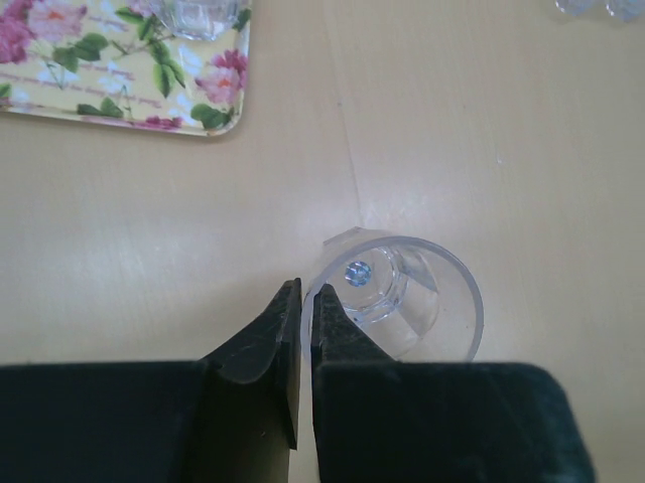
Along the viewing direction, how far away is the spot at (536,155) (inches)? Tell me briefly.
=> The camera depth at the spot at (536,155) is 14.3 in.
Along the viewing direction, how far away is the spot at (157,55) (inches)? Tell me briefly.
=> The camera depth at the spot at (157,55) is 11.2 in.
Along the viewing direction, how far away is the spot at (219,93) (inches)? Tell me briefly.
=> The camera depth at the spot at (219,93) is 11.6 in.
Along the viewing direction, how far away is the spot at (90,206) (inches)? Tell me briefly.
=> The camera depth at the spot at (90,206) is 10.6 in.
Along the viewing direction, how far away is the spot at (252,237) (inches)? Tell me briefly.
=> The camera depth at the spot at (252,237) is 11.6 in.
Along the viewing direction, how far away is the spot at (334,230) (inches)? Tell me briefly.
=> The camera depth at the spot at (334,230) is 12.3 in.
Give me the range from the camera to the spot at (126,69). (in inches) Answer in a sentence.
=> Relative to the camera, the spot at (126,69) sits at a depth of 11.0 in.
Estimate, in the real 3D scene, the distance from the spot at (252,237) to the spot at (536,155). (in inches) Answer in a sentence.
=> Taking depth into account, the spot at (252,237) and the spot at (536,155) are 10.7 in apart.
